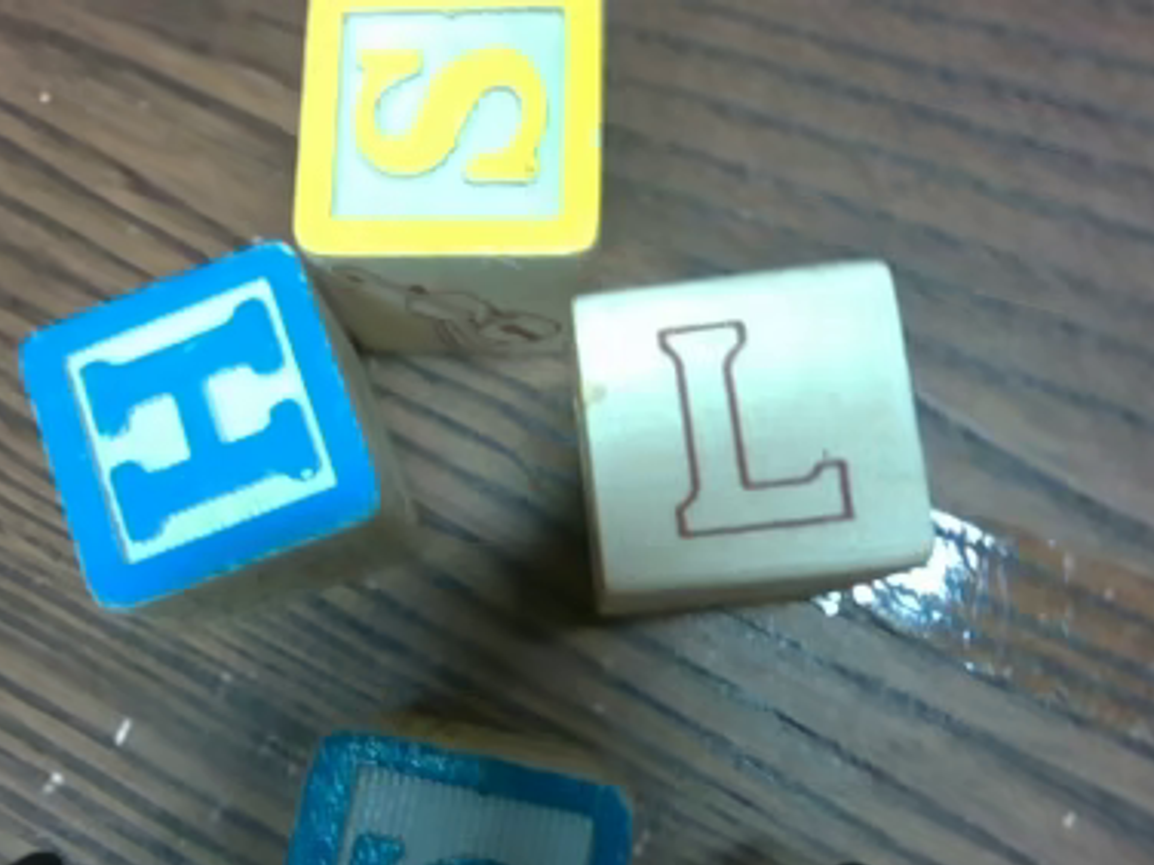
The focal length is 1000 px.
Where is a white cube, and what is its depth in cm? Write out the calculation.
Pixel: (747, 400)
Edges: (583, 457), (915, 420)
Span in the image = sqrt((915 - 583)^2 + (457 - 420)^2) = 334 px
Actual span: about 3.1 cm
Distance = focal length * actual span / span in the image = 1000 * 3.1 / 334 = 9.3 cm
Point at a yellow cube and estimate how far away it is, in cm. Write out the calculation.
Pixel: (449, 173)
Edges: (299, 173), (600, 179)
Span in the image = sqrt((600 - 299)^2 + (179 - 173)^2) = 301 px
Actual span: about 3.0 cm
Distance = focal length * actual span / span in the image = 1000 * 3.0 / 301 = 10.0 cm
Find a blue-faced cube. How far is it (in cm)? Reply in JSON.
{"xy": [461, 848], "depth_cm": 8.9}
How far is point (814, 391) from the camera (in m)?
0.093
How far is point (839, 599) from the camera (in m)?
0.120
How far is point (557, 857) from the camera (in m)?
0.089
